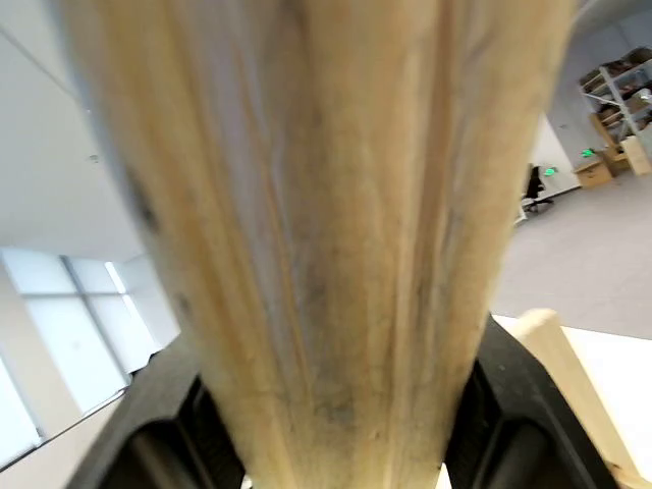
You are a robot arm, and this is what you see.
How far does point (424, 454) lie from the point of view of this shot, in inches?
Close to 2.8 in.
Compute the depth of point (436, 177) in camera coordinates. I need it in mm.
That's 53 mm.
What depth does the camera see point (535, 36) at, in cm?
The depth is 4.4 cm.
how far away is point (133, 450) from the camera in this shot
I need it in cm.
Its depth is about 7.2 cm.
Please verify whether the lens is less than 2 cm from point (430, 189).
no
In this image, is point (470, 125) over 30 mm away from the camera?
yes
